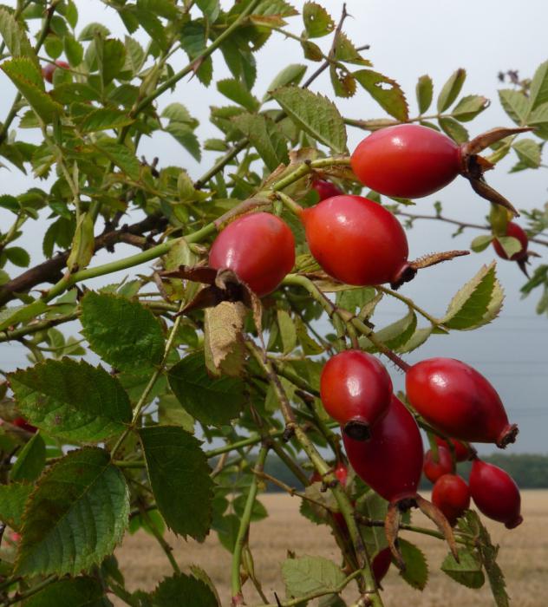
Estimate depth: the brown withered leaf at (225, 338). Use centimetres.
From the viewpoint of this photo, the brown withered leaf at (225, 338) is 17.9 centimeters away.
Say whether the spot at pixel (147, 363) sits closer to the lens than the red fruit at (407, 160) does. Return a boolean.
false
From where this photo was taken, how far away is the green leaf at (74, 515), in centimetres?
The green leaf at (74, 515) has a depth from the camera of 19.3 centimeters.
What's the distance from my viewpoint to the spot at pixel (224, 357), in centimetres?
The spot at pixel (224, 357) appears at a camera distance of 17.9 centimeters.
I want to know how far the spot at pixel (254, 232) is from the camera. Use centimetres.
The spot at pixel (254, 232) has a depth from the camera of 18.3 centimeters.
